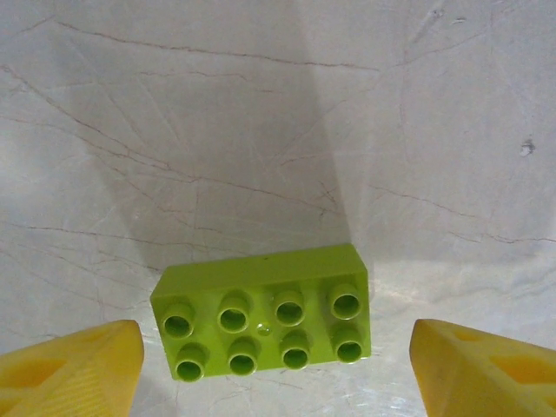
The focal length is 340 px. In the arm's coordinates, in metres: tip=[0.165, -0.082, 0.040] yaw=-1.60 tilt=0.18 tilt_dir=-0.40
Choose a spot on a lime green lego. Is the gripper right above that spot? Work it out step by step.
Lime green lego: at (265, 323)
Going straight down, the gripper lands at: (274, 322)
Error right in the picture ≈ -0.002 m
Error up in the picture ≈ -0.001 m
Picture right, in the arm's axes = (cos(yaw), sin(yaw)) = (cos(-1.60), sin(-1.60)) = (-0.029, -1.000)
Picture up, in the arm's axes = (-sin(yaw), cos(yaw)) = (1.000, -0.029)
Move = error right * picture right + error up * picture up = -0.002 * (-0.029, -1.000) + (-0.001) * (1.000, -0.029) = (-0.001, 0.002) m
New position = tip + move = (0.165, -0.082) + (-0.001, 0.002) = (0.164, -0.080) m
Length of the move = sqrt((-0.001)^2 + 0.002^2) = 0.002 m
Lined up (within 0.02 m)? 0.002 < 0.02, so yes
